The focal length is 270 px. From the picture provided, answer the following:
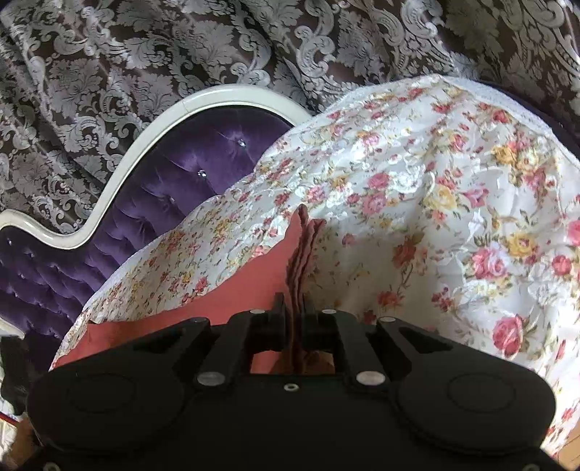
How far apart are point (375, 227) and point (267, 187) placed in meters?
0.224

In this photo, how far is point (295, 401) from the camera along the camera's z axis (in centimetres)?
5.0

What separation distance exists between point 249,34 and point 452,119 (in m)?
0.408

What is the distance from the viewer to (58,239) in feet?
2.095

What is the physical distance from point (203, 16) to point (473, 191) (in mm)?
515

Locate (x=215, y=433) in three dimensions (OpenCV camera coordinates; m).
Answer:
(-0.014, 0.037, 0.040)

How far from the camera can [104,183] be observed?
0.572m

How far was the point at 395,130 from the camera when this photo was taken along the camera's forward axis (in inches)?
11.71

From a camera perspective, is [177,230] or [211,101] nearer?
[211,101]

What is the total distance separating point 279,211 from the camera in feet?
1.101

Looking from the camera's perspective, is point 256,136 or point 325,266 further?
point 256,136

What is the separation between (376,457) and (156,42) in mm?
649

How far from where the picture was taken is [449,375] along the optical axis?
0.168 ft

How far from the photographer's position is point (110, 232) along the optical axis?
0.595m

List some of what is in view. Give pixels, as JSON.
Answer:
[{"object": "pants", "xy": [302, 249]}]

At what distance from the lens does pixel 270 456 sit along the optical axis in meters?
0.035

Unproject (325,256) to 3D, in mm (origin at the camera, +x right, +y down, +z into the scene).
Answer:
(30, 18, 246)

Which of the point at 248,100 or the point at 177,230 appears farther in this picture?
the point at 177,230
